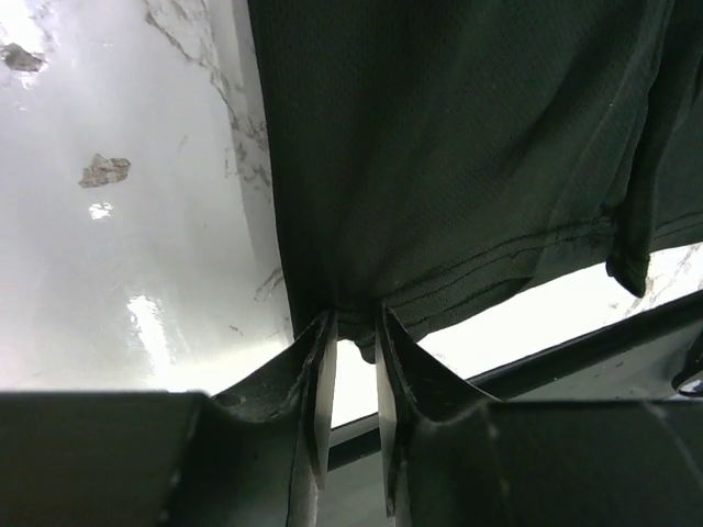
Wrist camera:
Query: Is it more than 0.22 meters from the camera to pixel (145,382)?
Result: nope
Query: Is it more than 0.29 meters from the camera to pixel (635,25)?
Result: nope
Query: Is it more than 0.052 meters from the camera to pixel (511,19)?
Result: yep
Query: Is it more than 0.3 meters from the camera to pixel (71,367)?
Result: nope
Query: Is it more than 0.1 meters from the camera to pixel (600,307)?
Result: yep
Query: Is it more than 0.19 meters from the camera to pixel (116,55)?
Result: nope
